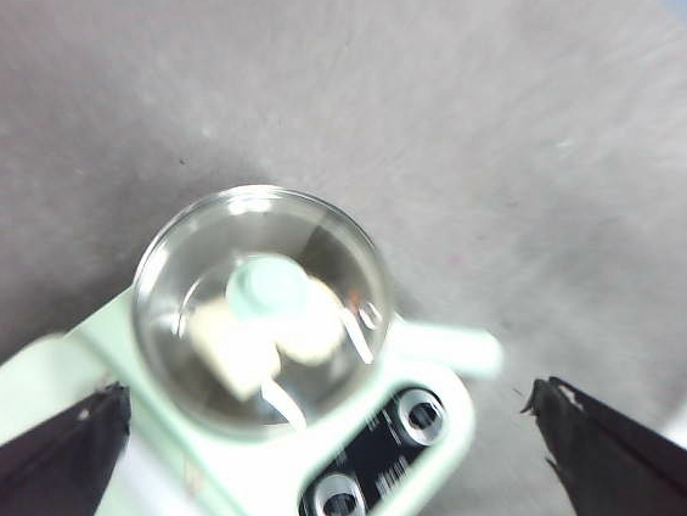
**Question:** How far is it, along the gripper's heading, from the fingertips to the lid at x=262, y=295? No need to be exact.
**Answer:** 0.16 m

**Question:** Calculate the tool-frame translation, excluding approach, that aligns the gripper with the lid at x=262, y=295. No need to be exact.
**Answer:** left 0.04 m and down 0.04 m

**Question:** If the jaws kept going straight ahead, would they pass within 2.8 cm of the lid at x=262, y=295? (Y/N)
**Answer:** N

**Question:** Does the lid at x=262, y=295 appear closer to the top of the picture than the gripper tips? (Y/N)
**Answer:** Y

